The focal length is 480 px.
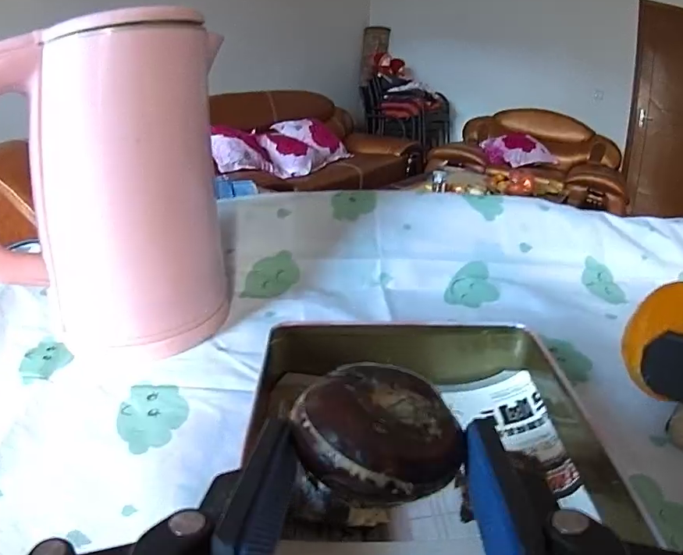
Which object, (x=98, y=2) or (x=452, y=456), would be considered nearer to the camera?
(x=452, y=456)

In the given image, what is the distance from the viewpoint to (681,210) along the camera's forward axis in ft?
11.469

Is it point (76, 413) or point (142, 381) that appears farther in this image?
point (142, 381)

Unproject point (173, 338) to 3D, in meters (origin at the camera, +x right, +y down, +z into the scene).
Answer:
(-0.115, 0.040, 0.311)

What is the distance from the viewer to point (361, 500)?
0.327ft

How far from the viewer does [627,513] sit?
143mm

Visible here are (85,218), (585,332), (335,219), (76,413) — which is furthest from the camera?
(335,219)

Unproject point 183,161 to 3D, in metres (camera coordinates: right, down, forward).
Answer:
(-0.103, -0.076, 0.294)

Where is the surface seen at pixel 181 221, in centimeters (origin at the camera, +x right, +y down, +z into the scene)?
(-10.7, -3.8, 30.5)

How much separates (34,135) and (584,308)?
17.74 inches

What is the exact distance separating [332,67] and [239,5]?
1.259 metres

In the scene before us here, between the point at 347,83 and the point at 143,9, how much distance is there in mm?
4398

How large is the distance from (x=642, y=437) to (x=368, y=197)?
1.092 feet

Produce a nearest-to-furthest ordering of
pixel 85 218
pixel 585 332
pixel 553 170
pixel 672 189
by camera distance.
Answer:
pixel 85 218 → pixel 585 332 → pixel 553 170 → pixel 672 189

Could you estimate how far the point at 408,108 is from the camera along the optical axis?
155.19 inches

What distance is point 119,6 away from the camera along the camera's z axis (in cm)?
216.5

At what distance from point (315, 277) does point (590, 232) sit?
0.291m

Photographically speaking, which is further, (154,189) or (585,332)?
(585,332)

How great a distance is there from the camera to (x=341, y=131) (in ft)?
12.137

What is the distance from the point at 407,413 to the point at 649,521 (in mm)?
110

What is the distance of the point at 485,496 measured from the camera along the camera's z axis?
0.291 ft

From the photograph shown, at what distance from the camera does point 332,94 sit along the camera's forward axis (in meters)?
4.127

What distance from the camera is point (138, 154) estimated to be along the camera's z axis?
26.9 cm
